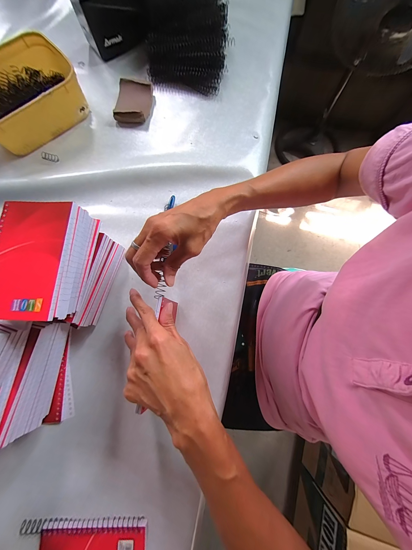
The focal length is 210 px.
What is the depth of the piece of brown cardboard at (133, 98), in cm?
41.3
